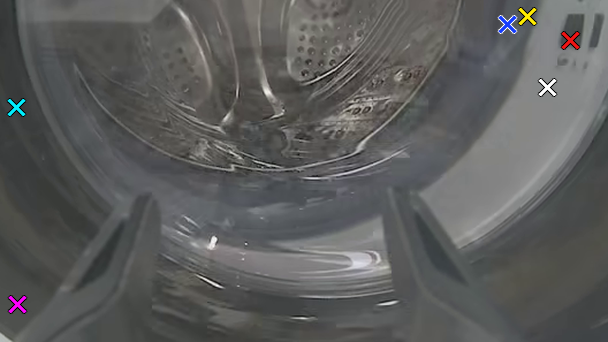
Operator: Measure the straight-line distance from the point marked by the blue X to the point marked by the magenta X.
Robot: About 14.0 in.
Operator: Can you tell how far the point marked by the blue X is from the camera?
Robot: About 14.9 in.
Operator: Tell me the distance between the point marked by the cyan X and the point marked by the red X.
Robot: About 13.6 in.
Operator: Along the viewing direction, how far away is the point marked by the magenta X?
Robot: About 13.1 in.
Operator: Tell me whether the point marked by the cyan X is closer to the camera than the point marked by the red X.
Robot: Yes.
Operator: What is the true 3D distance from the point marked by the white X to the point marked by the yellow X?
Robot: About 2.1 in.
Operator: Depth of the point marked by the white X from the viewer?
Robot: About 15.4 in.
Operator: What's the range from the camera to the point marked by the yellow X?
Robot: About 14.7 in.
